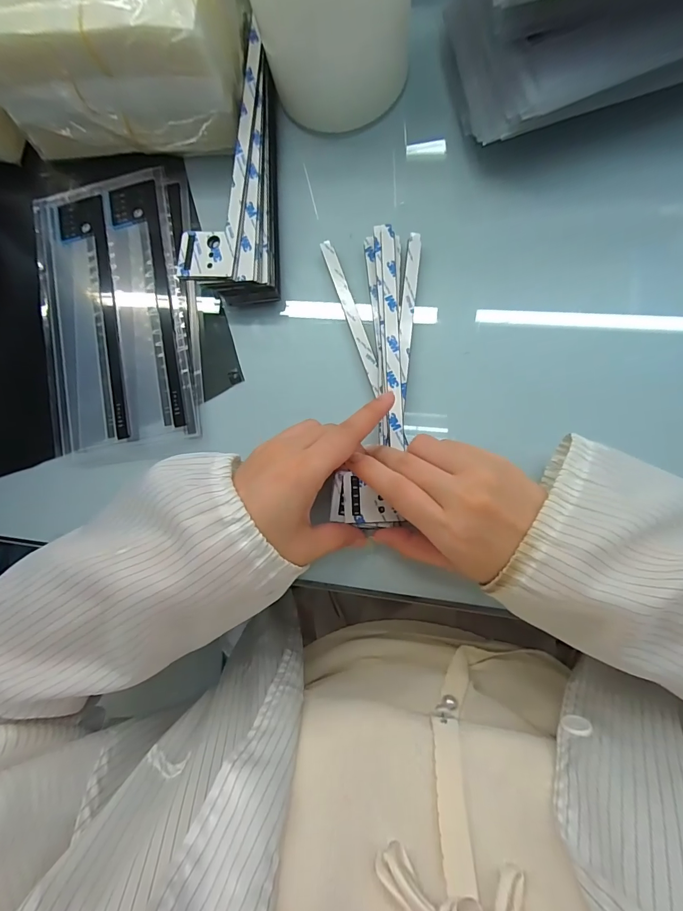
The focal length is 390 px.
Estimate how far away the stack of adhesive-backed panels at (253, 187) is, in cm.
31.6
